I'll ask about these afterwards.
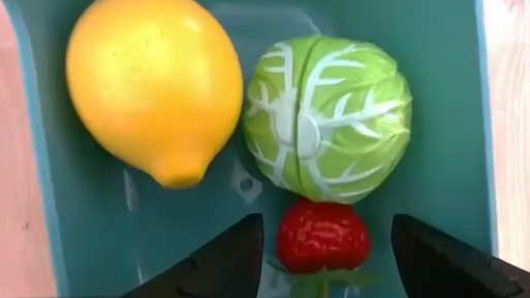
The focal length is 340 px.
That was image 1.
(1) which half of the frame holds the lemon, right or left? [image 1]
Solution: left
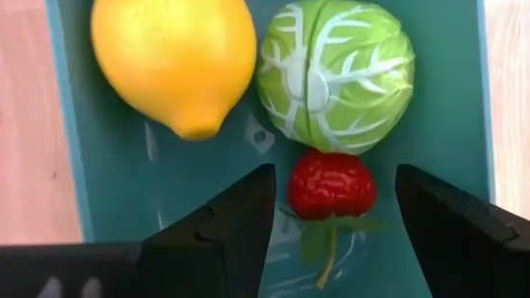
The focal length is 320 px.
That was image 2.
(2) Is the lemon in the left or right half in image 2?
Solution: left
